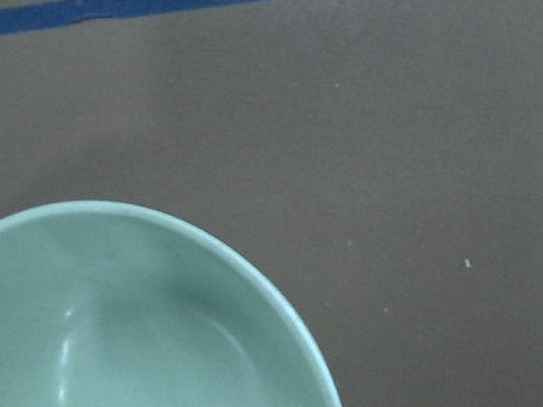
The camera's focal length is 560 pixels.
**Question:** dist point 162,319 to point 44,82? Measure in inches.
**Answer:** Roughly 3.9 in in a straight line.

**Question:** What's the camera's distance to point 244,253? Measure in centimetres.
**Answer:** It's roughly 19.5 cm from the lens.

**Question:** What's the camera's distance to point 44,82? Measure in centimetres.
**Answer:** It's 21.1 cm away.

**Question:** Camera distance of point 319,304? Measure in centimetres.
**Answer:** It's 19.1 cm away.

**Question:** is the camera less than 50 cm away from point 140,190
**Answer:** Yes.

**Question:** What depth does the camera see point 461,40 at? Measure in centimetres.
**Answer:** I'd say 18.9 cm.

